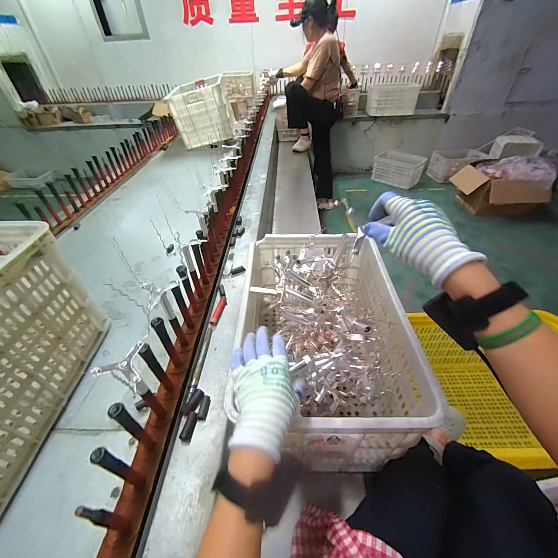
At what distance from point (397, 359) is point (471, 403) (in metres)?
0.25

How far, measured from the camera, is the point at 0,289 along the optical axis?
0.43m

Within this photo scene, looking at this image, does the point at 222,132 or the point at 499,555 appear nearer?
the point at 499,555

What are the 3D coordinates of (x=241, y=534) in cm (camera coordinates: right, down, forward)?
(-3.6, 24.7, 25.7)

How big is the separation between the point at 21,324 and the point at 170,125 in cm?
214.0

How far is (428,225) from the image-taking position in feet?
1.00

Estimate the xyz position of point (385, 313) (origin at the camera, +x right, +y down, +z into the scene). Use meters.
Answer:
(0.254, 0.083, 0.636)

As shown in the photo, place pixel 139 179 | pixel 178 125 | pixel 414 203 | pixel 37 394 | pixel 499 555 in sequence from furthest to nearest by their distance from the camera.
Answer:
pixel 178 125
pixel 139 179
pixel 37 394
pixel 499 555
pixel 414 203

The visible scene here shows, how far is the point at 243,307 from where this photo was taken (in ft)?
1.92

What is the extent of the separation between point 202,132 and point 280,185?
26.82 inches

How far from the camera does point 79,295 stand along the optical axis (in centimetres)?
59.9

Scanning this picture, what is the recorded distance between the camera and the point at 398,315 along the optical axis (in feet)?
1.85

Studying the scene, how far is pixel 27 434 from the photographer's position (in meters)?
0.48

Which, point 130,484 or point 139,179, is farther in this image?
point 139,179

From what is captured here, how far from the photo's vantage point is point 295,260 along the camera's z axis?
61.7cm

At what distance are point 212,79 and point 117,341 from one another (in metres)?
2.30

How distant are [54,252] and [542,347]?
2.512 feet

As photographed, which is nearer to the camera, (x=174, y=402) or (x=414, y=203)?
(x=414, y=203)

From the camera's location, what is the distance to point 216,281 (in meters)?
0.79

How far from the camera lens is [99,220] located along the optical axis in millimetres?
1151

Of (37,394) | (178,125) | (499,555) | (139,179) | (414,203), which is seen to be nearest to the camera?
(414,203)

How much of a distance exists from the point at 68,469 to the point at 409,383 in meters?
0.64

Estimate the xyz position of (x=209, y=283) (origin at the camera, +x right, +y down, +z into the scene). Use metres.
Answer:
(-0.201, 0.012, 0.772)
